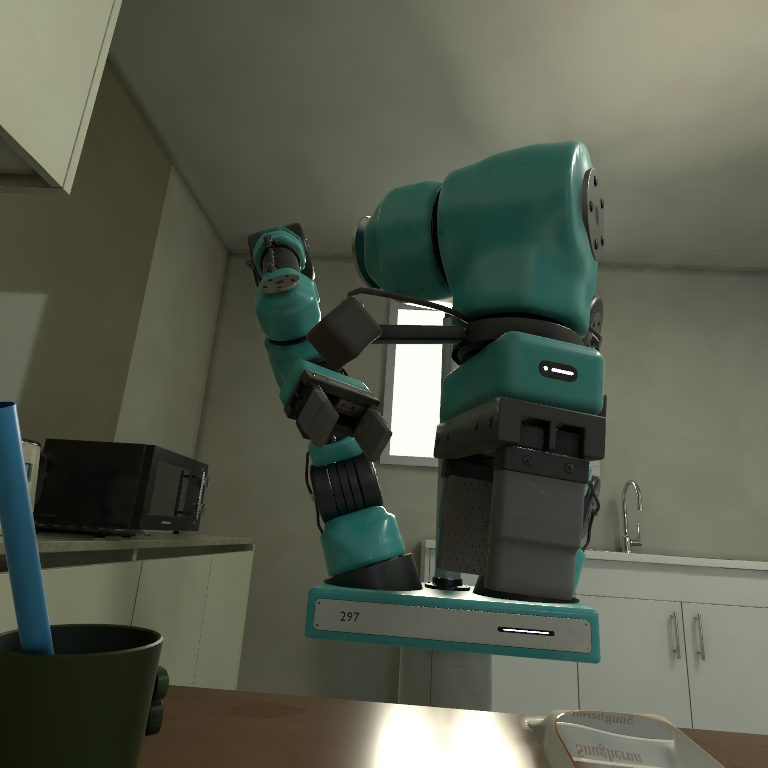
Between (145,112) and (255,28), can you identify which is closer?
(255,28)

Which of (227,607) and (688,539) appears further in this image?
(688,539)

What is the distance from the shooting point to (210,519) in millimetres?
2876

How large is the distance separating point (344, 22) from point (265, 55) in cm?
33.8

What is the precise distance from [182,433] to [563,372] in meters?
2.846

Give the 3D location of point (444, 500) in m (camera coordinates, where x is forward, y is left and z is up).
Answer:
(0.297, -0.035, -0.067)

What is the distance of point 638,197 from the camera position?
257.2 centimetres

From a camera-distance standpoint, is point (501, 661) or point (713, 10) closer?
point (713, 10)

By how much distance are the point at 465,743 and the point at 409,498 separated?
2.466m

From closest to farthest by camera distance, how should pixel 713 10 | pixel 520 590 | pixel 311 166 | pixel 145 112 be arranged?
pixel 520 590 → pixel 713 10 → pixel 145 112 → pixel 311 166

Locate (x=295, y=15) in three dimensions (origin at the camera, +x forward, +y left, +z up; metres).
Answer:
(1.774, 0.302, 1.258)

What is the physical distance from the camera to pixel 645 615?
2115 mm

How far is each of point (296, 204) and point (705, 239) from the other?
88.97 inches

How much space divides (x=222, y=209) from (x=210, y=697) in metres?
2.810

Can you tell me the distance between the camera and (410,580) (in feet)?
3.117

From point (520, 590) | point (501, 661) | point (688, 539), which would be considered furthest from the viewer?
point (688, 539)

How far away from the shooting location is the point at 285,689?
2623 millimetres

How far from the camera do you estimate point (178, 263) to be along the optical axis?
2672mm

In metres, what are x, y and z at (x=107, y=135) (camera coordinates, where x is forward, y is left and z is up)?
(2.003, 1.066, 0.958)

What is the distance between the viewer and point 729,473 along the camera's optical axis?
111.52 inches

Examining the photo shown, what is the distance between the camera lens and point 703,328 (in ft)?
10.081

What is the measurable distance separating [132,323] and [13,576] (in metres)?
2.262

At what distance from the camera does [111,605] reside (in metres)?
1.042
